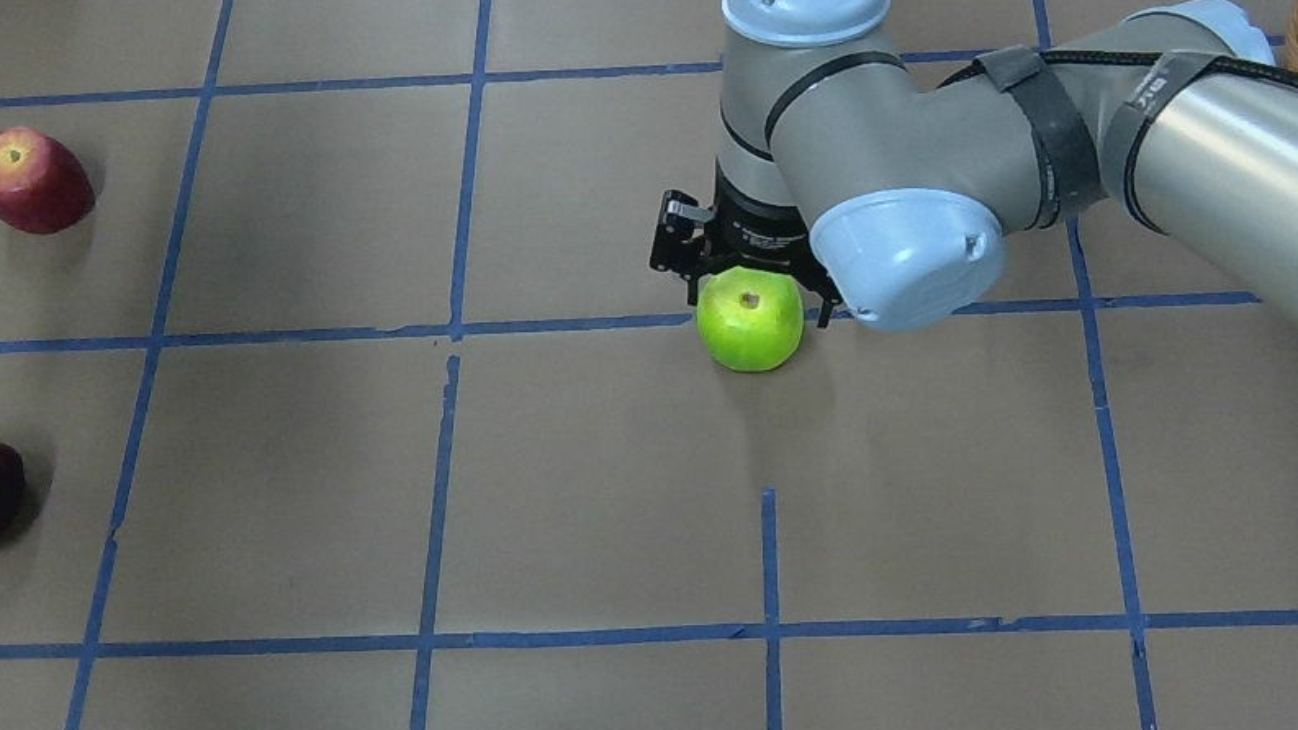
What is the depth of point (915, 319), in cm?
52.9
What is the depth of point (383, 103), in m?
0.988
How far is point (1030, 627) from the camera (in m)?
0.777
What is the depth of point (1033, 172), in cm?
50.4
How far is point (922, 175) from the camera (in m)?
0.494
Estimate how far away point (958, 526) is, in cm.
80.5
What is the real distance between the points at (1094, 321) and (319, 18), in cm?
72.4
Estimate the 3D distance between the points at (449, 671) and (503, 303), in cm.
28.2
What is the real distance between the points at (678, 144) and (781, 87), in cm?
42.8
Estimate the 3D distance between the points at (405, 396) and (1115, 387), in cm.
53.4
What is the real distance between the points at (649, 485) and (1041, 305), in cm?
32.7
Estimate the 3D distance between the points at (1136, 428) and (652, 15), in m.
0.536
